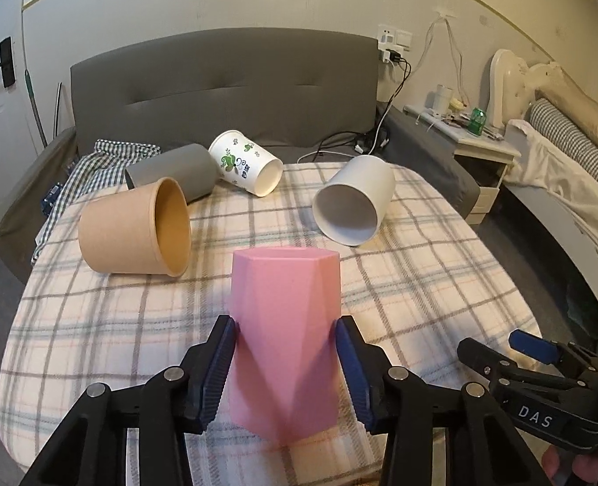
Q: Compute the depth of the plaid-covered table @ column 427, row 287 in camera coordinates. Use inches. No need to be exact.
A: 10 in, roughly.
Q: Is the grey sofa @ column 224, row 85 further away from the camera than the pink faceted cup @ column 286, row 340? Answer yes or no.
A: Yes.
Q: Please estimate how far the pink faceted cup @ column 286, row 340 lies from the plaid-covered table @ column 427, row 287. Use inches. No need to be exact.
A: 8 in or so.
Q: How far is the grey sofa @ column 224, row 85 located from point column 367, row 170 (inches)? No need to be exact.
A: I'd say 29 in.
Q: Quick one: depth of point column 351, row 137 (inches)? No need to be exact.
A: About 38 in.
